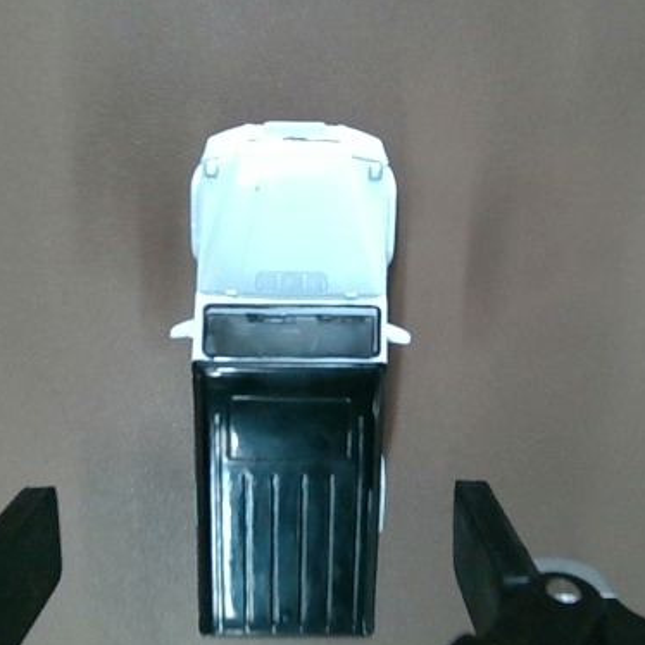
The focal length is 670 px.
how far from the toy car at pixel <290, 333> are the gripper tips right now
45 mm
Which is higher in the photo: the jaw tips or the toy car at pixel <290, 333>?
the toy car at pixel <290, 333>
